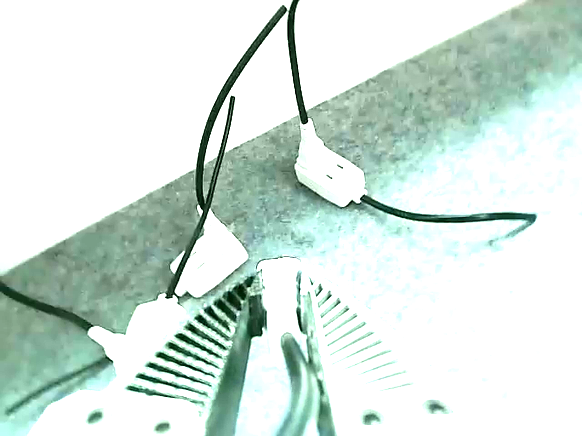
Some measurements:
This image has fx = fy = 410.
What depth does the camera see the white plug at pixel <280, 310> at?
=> 0.121m.
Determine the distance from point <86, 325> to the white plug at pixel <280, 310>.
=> 0.232m.
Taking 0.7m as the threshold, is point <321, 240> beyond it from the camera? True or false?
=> False.
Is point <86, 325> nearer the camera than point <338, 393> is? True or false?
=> False.
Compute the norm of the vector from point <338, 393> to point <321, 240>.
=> 0.214m.
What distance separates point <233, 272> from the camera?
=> 0.297m.
